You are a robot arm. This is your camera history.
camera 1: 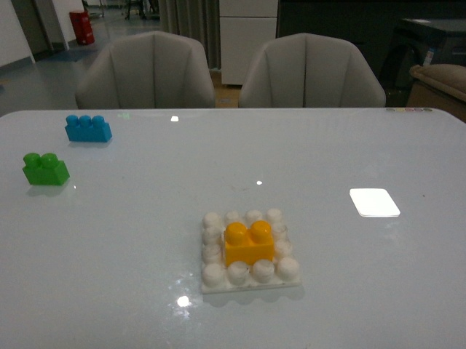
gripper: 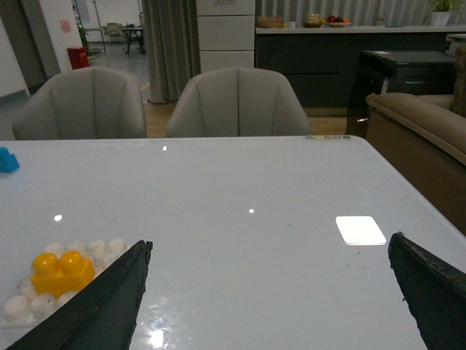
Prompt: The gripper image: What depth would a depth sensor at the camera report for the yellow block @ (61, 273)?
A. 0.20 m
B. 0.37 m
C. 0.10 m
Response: B. 0.37 m

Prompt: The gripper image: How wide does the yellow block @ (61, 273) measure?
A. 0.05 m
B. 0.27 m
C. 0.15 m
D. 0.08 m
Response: A. 0.05 m

